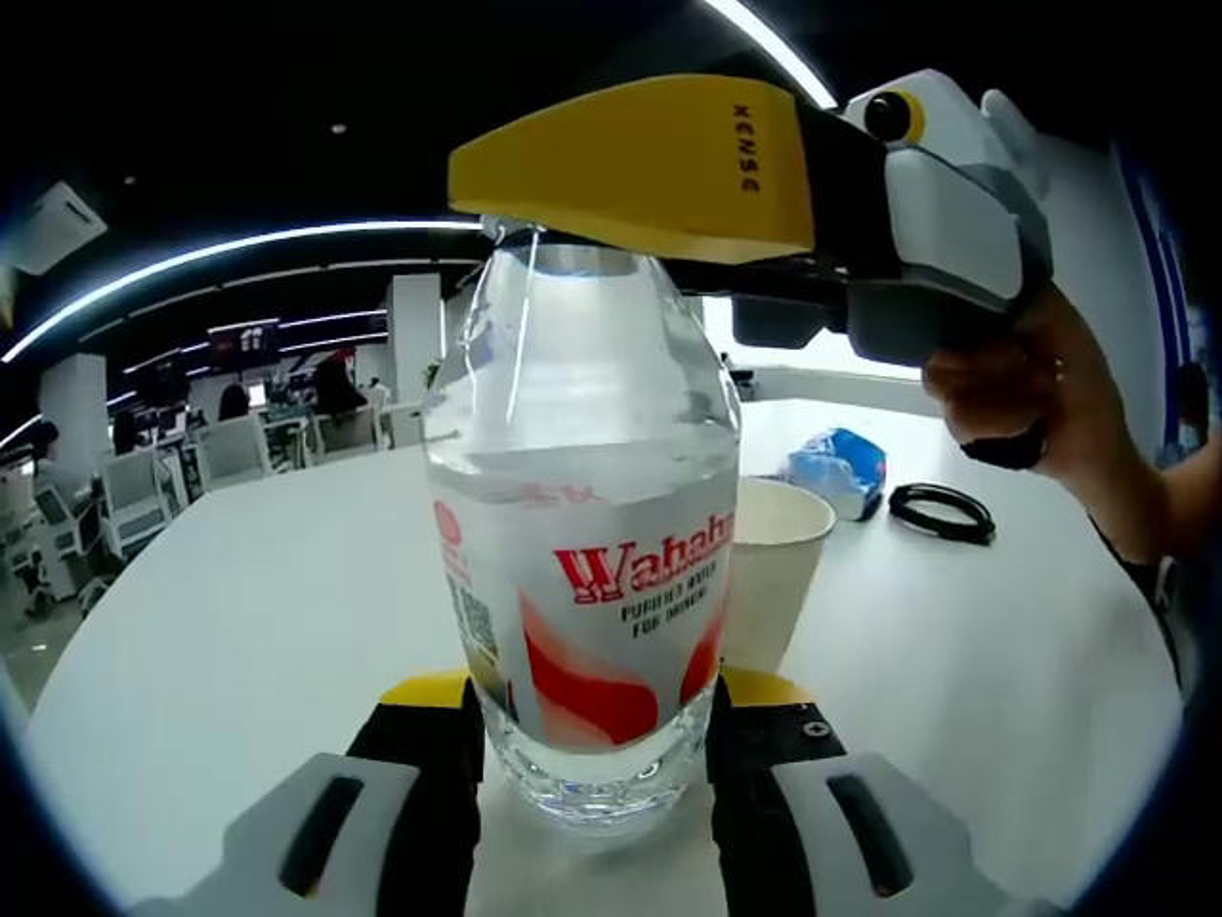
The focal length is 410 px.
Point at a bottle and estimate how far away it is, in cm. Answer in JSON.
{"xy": [583, 405], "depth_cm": 5.8}
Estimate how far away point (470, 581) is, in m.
0.066
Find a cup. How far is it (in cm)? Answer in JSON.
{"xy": [783, 524], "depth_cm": 14.5}
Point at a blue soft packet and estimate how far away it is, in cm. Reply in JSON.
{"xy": [837, 467], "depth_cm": 33.4}
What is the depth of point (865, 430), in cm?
81.3
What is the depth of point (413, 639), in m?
0.193
